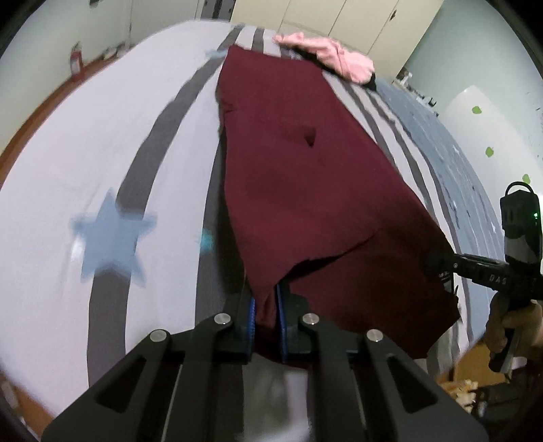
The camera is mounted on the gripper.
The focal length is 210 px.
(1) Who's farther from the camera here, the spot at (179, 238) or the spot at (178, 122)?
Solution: the spot at (178, 122)
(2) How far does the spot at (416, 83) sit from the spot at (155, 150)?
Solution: approximately 220.0 centimetres
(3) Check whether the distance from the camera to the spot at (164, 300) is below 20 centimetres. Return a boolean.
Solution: true
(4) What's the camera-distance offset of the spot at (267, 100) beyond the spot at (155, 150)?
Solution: approximately 5.5 centimetres
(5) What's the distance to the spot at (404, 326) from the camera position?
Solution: approximately 14.4 centimetres
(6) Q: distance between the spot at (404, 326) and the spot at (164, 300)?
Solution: approximately 20.8 centimetres
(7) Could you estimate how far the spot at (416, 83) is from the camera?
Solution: approximately 122.1 centimetres
